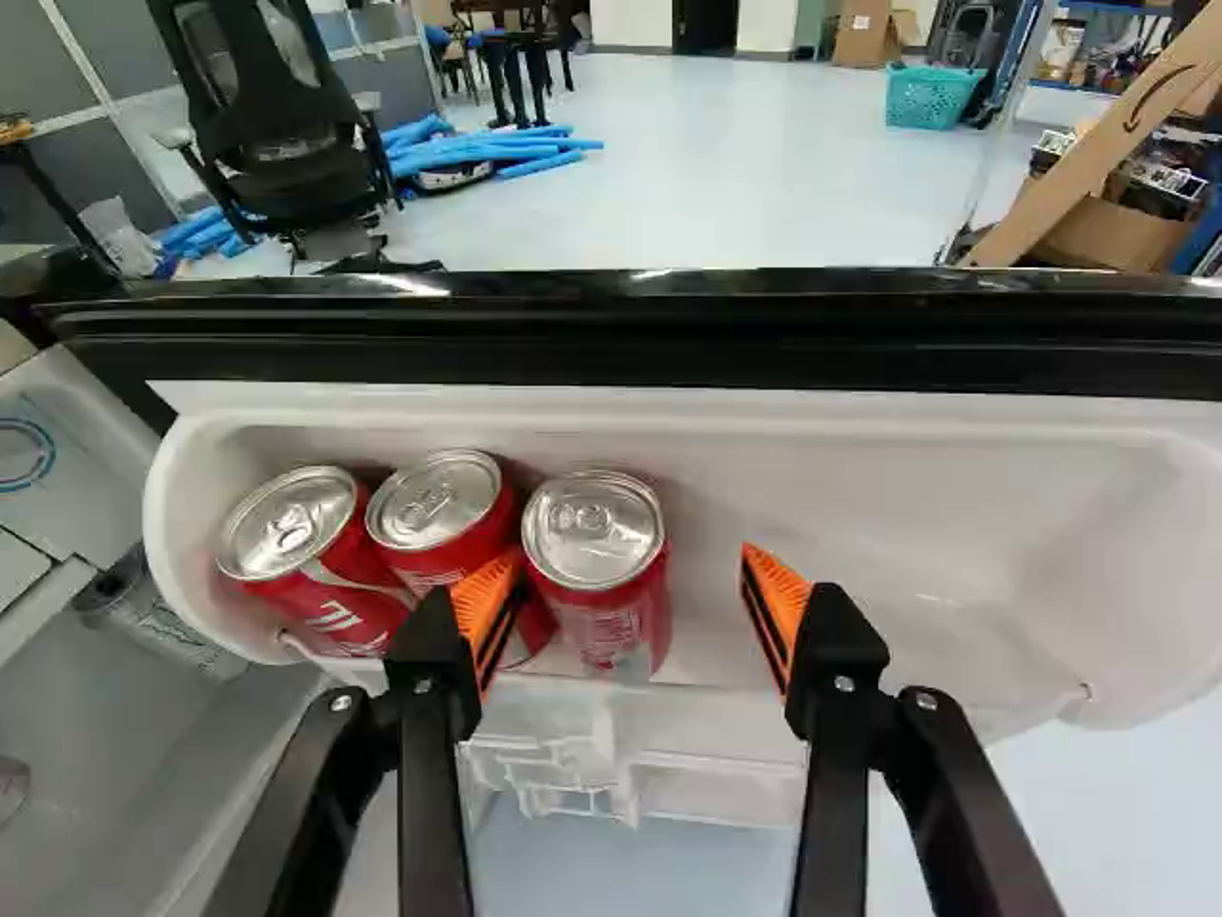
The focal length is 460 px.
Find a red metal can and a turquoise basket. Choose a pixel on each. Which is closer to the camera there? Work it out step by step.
Red metal can: at (294, 543), depth ≈ 17.1 cm
Turquoise basket: at (927, 96), depth ≈ 287.3 cm
Comparison: 17.1 < 287.3
Closer to the camera: red metal can
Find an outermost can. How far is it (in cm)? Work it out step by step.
Position in the image: (596, 545)
Edges: (531, 578), (664, 574)
Span in pixels = √((664 − 531)² + (578 − 574)²) = 133 px
Physical span ≈ 4.8 cm
Distance from the camera = focal length × physical span / span in pixels = 460 × 4.8 / 133 = 16.6 cm
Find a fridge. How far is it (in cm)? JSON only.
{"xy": [978, 449], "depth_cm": 16.1}
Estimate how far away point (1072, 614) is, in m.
0.181
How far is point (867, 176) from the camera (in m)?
2.498
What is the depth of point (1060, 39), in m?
2.697
